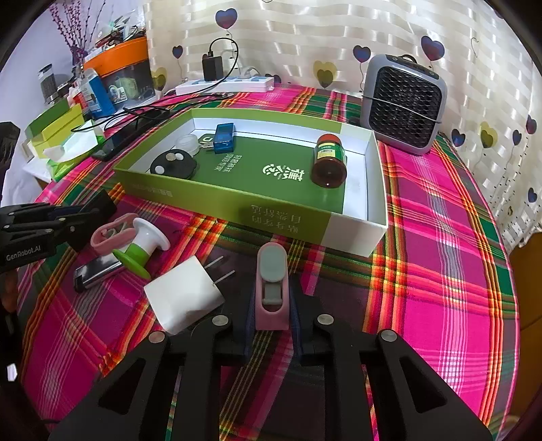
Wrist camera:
Is the spot at pixel x=402, y=232 further back in the scene than the spot at pixel x=290, y=299?

Yes.

What's the camera depth reading for the spot at pixel x=279, y=185?

Approximately 0.183 m.

How far is the spot at pixel x=235, y=370 from me, looking through this camera?

Approximately 0.094 m.

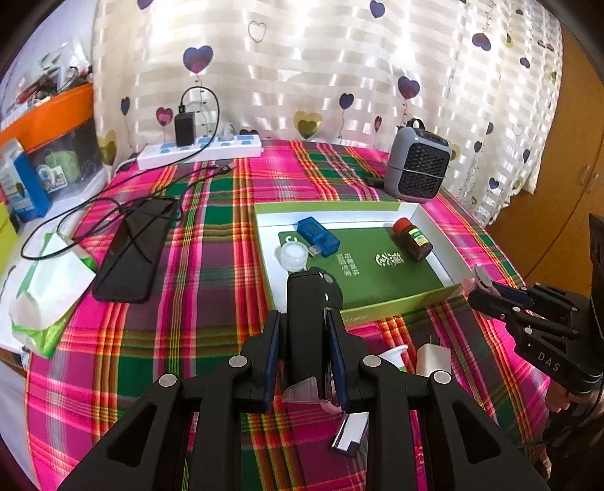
Is the spot at pixel x=168, y=276 further back in the scene than the spot at pixel x=382, y=200?

No.

What's the camera depth reading for the spot at pixel x=364, y=194?

Approximately 0.362 m.

How far is the spot at pixel x=164, y=198 from me, looking through this camera?

Approximately 0.257 m.

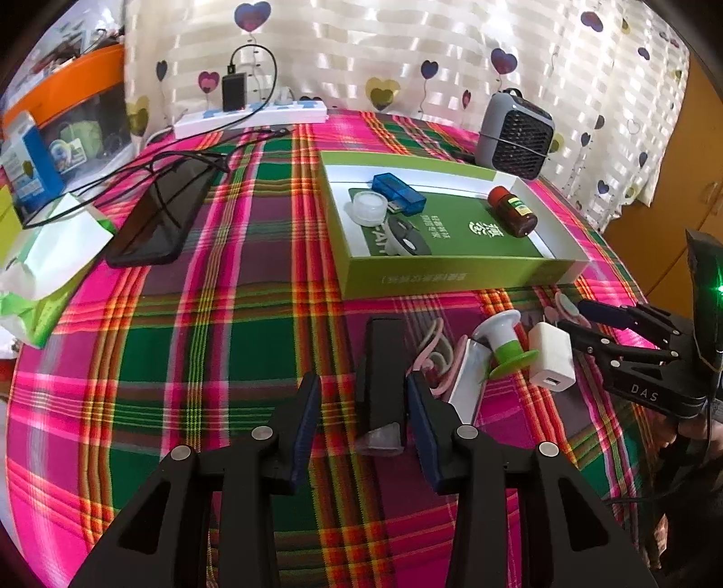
Is the spot at pixel x=294, y=184 further back in the scene than the spot at pixel x=213, y=235?

Yes.

What's the camera depth reading for the spot at pixel x=445, y=215?

Approximately 0.244 m.

How far is the spot at pixel x=234, y=150 from me, looking through this camera?

Approximately 0.281 m.

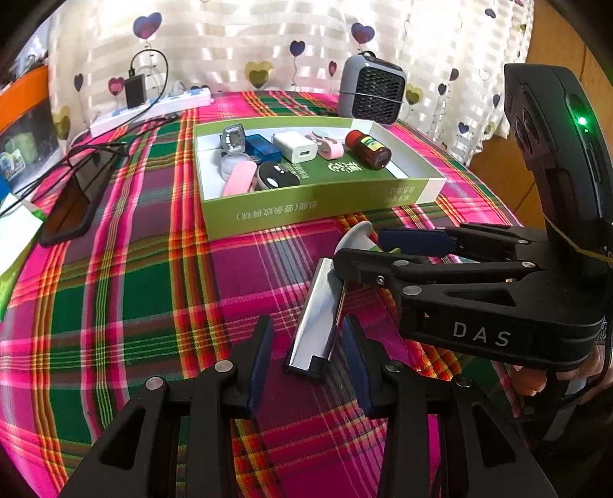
Is the spot at pixel x=302, y=121 further back in the scene than the spot at pixel x=301, y=90?

No.

What's the camera depth reading for the spot at pixel x=156, y=104?

Approximately 0.297 m.

How far is the spot at pixel x=318, y=355 from me, looking through this camera?

Approximately 0.111 m.

